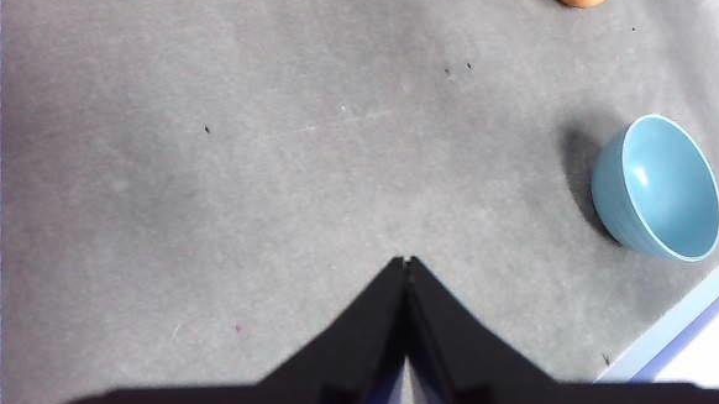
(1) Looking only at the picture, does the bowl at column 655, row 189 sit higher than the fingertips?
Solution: Yes.
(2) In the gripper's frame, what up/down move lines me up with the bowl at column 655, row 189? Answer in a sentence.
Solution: Move the gripper 12.8 centimetres down.
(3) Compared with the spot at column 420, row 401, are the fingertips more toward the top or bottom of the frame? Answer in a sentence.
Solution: The fingertips are nearer the top of the frame than the spot at column 420, row 401.
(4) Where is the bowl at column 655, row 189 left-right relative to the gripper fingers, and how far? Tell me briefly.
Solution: Approximately 22.4 centimetres right.
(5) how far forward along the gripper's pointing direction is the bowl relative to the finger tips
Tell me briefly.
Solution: Close to 36.0 centimetres.
